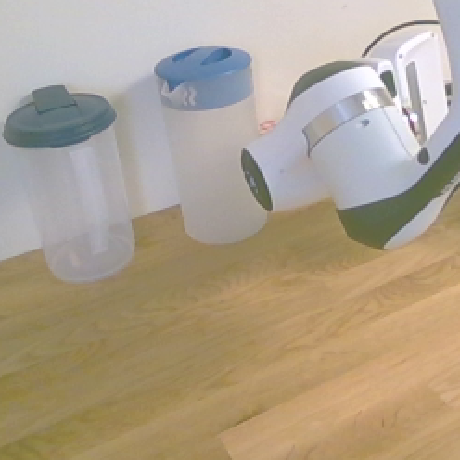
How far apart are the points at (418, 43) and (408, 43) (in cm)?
1.6
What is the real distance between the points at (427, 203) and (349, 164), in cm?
7.8
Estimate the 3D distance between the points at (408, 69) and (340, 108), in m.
0.184
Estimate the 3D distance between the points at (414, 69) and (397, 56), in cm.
3.6
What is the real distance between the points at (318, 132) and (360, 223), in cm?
9.1
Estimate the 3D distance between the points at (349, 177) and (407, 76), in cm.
20.6
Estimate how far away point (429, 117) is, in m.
0.842
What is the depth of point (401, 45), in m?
0.797
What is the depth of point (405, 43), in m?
0.800
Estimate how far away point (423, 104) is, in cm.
83.4
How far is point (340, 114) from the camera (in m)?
0.658
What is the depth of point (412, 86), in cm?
82.1
